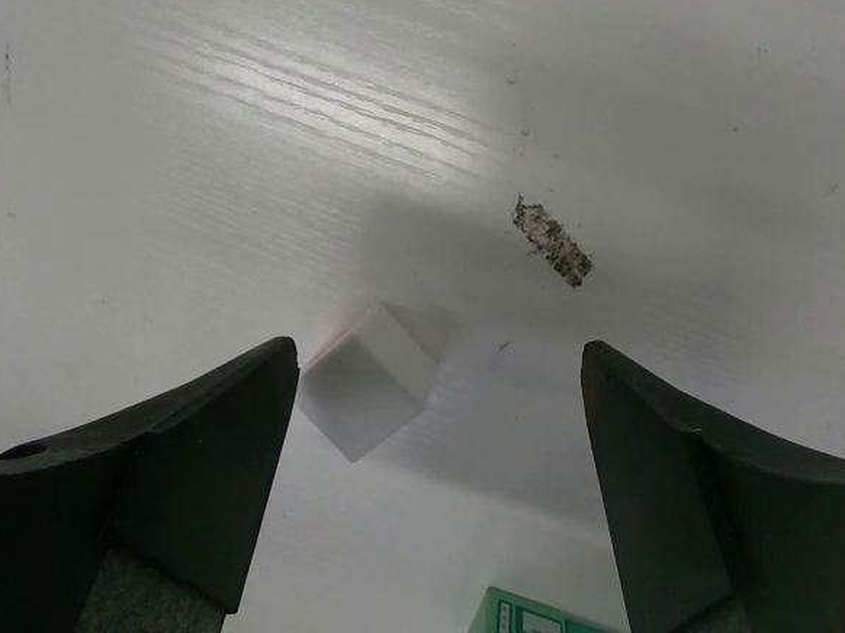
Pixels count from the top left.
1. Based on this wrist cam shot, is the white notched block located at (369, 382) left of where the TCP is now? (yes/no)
Yes.
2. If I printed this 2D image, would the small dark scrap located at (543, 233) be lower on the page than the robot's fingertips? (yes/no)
No.
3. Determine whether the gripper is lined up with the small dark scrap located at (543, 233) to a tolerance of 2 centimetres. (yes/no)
No.
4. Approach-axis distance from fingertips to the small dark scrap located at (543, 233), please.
0.039 metres.
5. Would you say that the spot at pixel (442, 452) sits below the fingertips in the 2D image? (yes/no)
Yes.
